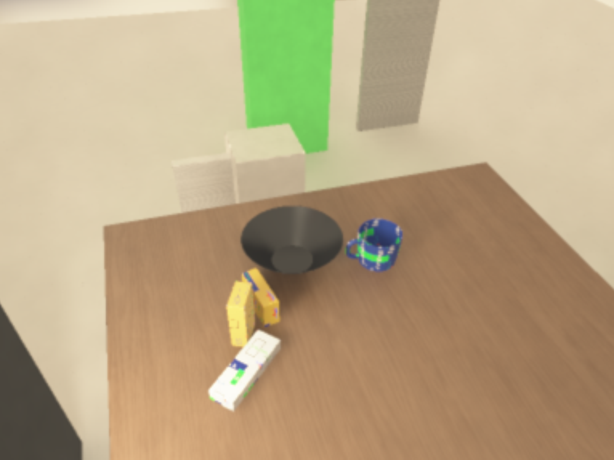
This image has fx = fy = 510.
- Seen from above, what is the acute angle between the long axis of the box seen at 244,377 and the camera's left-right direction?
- 60°
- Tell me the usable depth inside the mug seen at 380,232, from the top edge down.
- 6.8 cm
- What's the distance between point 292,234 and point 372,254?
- 19.0 cm
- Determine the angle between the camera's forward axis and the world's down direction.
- 50°
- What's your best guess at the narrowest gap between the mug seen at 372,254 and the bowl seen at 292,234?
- 1.2 cm
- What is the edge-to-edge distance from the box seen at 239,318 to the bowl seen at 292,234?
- 7.7 cm
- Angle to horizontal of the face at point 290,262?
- 0°
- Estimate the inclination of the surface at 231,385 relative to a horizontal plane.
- 1°
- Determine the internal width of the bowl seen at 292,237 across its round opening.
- 20.5 cm
